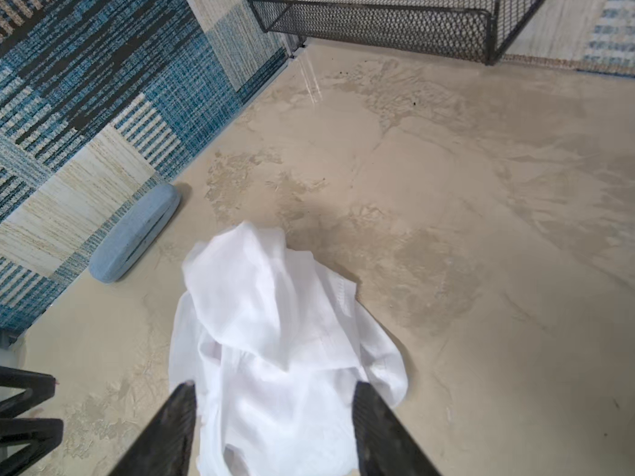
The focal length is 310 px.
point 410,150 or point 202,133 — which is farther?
point 202,133

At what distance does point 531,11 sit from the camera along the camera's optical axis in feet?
0.94

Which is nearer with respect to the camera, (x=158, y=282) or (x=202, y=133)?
(x=158, y=282)

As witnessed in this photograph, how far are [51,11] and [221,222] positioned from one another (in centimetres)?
33.0

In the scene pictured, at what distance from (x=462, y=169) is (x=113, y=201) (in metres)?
0.53

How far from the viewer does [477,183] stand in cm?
31.8

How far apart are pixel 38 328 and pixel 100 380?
176mm

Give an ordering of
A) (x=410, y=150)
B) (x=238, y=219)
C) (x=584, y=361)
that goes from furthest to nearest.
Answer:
(x=238, y=219)
(x=410, y=150)
(x=584, y=361)

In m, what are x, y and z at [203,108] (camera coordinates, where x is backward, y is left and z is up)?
(-0.542, 0.213, 0.227)

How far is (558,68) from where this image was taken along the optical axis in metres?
0.36

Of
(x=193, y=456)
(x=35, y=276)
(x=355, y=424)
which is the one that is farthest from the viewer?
(x=35, y=276)

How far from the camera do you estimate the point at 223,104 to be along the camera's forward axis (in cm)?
56.9

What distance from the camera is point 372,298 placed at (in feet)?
0.96

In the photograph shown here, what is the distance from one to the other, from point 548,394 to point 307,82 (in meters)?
0.45

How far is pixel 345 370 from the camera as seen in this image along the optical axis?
0.799 feet

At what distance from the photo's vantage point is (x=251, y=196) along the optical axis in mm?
404

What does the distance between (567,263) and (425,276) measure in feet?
0.33

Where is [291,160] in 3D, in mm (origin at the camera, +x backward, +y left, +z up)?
(-414, 37, 99)

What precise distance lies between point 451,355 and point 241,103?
54.6cm

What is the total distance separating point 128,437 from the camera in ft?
0.95

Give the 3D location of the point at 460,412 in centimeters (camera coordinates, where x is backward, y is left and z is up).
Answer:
(-23.7, -9.8, -11.4)

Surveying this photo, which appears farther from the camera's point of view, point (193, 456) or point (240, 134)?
point (240, 134)

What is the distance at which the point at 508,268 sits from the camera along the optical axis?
0.27 m
